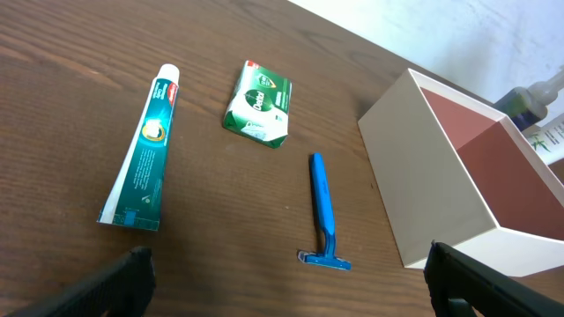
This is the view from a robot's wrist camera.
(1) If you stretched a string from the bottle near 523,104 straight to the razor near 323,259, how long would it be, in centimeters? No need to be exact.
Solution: 51
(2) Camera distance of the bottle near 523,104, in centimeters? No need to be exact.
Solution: 49
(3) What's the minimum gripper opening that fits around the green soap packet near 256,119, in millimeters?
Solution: 54
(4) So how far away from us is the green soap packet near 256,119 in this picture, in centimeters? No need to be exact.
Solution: 25
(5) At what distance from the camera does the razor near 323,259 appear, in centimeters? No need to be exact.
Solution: 22
